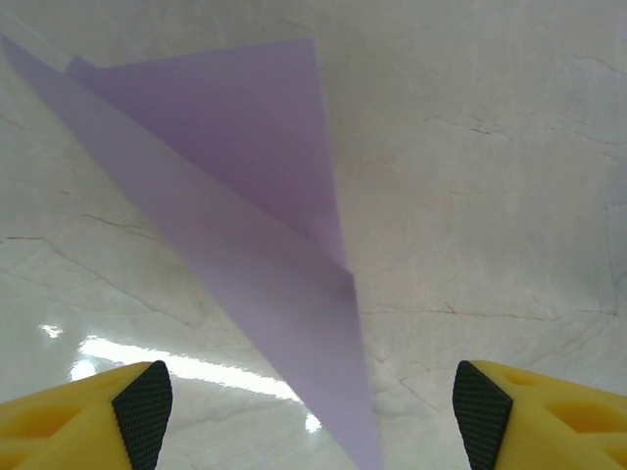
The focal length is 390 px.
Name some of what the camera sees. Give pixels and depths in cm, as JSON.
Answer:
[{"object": "paper plane", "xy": [245, 225], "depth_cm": 14.6}, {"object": "tabletop", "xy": [490, 196], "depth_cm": 16.8}]

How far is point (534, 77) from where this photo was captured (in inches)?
6.41

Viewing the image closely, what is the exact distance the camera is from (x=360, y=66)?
0.14 meters

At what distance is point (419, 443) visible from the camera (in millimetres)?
184

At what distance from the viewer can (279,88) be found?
0.459 ft

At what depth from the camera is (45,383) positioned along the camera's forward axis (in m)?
0.14

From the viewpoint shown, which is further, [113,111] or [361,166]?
[361,166]

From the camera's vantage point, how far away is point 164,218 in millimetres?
138

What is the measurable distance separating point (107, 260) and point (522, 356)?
0.19 meters

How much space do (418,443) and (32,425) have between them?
6.59 inches

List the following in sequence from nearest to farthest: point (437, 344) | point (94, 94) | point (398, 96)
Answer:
1. point (94, 94)
2. point (398, 96)
3. point (437, 344)

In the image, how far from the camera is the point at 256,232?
0.483ft

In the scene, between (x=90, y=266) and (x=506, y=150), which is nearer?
(x=90, y=266)

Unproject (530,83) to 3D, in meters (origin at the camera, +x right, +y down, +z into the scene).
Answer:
(0.095, -0.065, 0.163)

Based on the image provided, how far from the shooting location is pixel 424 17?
0.15 meters

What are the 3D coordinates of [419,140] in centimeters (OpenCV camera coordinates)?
(4.5, -3.9, 15.6)

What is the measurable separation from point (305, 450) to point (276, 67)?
160mm
